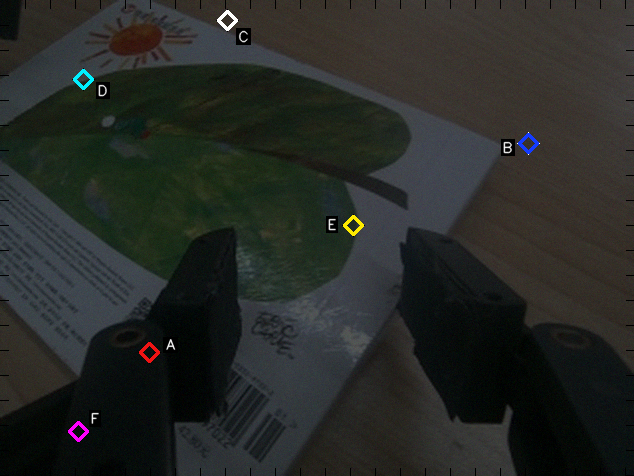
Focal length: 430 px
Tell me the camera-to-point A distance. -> roughly 2.4 inches
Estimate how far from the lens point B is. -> roughly 6.3 inches
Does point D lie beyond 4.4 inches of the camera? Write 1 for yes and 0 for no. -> 1
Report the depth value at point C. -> roughly 7.9 inches
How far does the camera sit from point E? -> roughly 4.9 inches
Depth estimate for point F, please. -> roughly 1.8 inches
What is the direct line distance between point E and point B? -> roughly 3.2 inches
